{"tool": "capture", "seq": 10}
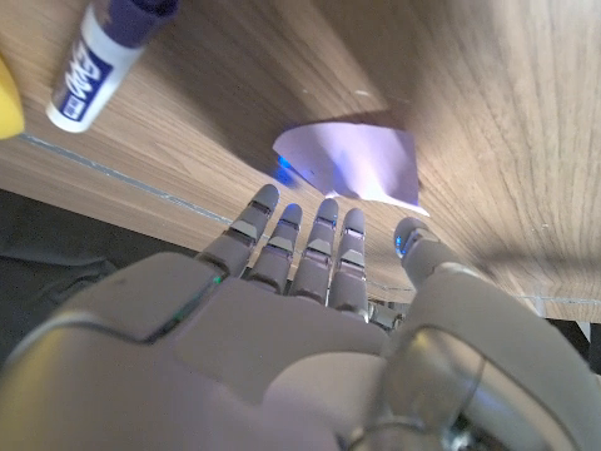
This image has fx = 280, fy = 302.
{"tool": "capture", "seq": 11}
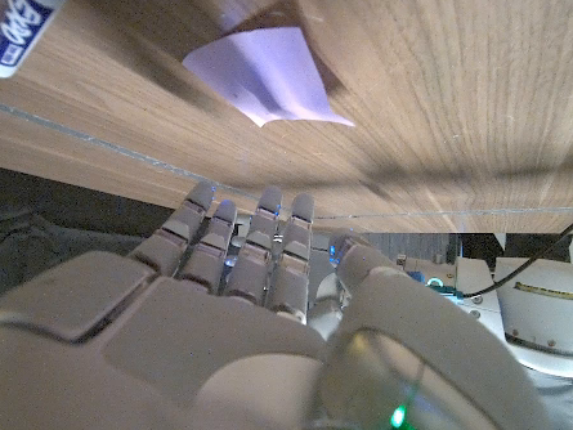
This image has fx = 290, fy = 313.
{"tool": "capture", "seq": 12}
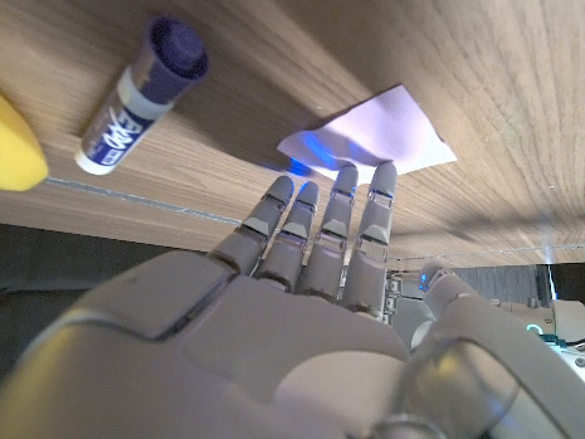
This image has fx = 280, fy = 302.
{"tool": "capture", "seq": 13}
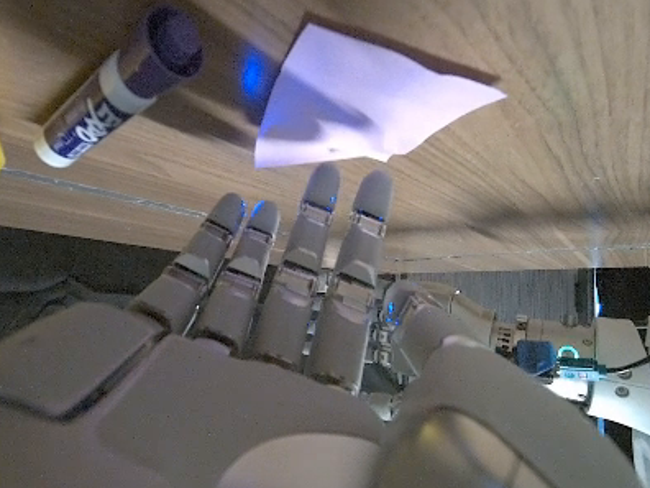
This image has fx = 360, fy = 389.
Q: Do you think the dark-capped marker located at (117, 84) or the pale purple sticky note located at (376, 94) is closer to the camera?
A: The dark-capped marker
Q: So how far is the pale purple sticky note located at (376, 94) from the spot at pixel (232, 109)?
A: 6.1 cm
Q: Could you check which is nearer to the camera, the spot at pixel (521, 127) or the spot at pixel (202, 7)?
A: The spot at pixel (202, 7)
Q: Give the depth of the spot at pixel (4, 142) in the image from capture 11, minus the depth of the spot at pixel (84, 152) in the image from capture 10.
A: 6.0 cm
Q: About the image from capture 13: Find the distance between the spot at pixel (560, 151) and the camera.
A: 20.1 cm
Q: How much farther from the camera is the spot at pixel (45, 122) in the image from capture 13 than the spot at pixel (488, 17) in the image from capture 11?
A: 4.1 cm
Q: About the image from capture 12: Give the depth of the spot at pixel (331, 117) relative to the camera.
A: 13.5 cm
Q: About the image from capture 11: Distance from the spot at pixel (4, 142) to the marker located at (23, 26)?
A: 27.6 cm
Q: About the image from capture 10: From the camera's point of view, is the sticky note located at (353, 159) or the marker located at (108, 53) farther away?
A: The sticky note
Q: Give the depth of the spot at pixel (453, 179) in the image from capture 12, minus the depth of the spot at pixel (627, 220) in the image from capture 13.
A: -15.4 cm
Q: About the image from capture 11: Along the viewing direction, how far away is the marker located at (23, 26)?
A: 11.8 cm
